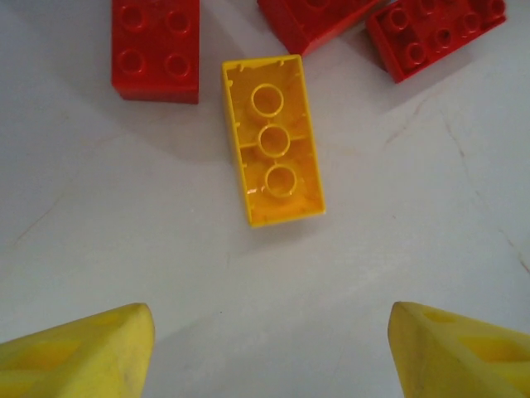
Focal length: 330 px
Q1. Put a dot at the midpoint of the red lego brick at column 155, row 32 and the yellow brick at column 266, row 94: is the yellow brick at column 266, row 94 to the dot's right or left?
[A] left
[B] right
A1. B

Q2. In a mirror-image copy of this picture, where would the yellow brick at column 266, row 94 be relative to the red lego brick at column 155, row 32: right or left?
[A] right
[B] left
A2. B

